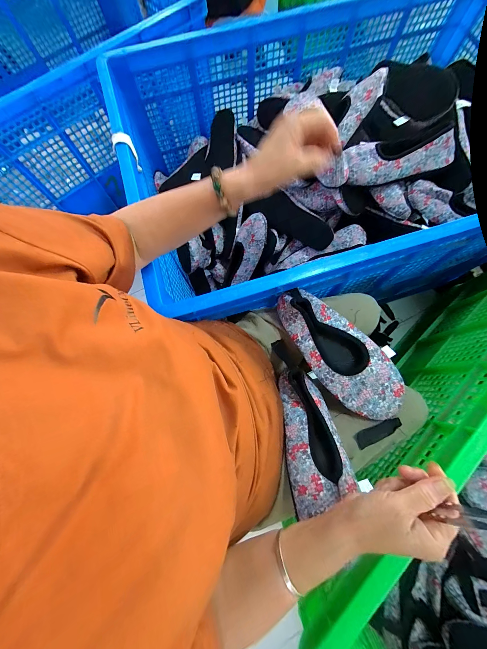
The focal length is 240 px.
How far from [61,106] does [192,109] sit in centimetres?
33.1

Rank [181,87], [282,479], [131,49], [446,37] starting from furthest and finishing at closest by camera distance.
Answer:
[446,37] → [181,87] → [131,49] → [282,479]

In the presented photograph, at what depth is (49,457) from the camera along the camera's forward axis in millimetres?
138

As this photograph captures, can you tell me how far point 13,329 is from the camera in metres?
0.146

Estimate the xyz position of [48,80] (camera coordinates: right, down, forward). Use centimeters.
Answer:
(-44.7, -56.0, 55.0)

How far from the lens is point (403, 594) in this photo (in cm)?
50.1

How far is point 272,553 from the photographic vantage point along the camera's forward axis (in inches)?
10.79

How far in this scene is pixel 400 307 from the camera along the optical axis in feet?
3.041

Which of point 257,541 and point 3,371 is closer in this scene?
point 3,371

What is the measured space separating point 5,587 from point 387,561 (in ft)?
1.247

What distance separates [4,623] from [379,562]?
0.368m

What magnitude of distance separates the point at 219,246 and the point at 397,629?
3.172 feet

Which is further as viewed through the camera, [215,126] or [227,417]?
[215,126]

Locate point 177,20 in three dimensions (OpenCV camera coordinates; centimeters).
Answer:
(-16.6, -76.0, 59.7)

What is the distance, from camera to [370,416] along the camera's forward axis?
386 mm

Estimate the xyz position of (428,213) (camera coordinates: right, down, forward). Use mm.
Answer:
(452, -272, 585)

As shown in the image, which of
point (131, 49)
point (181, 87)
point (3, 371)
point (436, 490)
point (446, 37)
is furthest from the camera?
point (446, 37)

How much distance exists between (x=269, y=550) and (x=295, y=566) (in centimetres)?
4.0

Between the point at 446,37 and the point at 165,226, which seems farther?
the point at 446,37

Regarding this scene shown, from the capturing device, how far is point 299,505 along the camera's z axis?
0.339m

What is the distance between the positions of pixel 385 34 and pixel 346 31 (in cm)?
13.0

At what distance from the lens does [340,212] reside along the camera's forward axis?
648 mm

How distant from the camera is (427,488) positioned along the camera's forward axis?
0.753 ft
